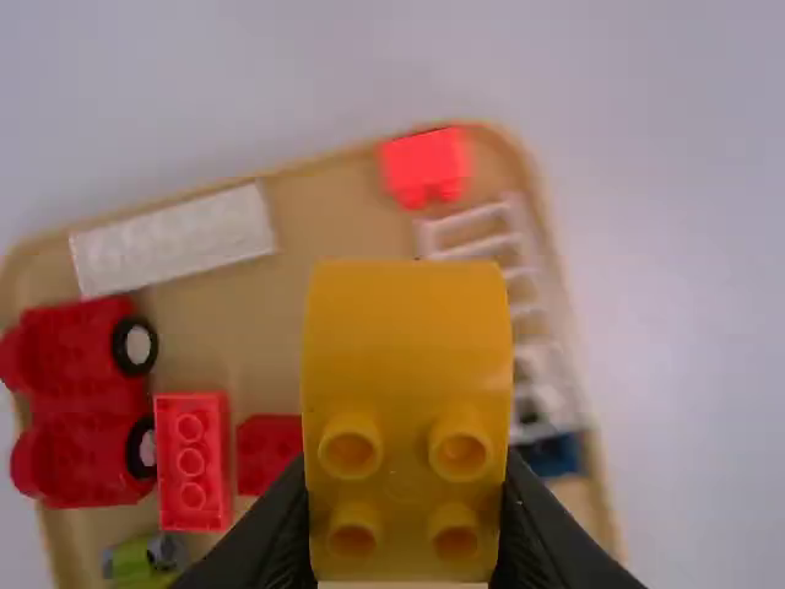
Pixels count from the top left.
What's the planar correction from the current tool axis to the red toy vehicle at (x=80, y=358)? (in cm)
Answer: You'd move 14.2 centimetres to the left and 4.2 centimetres down.
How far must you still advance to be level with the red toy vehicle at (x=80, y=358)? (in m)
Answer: That'd be 0.105 metres.
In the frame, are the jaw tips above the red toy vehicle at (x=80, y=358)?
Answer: No.
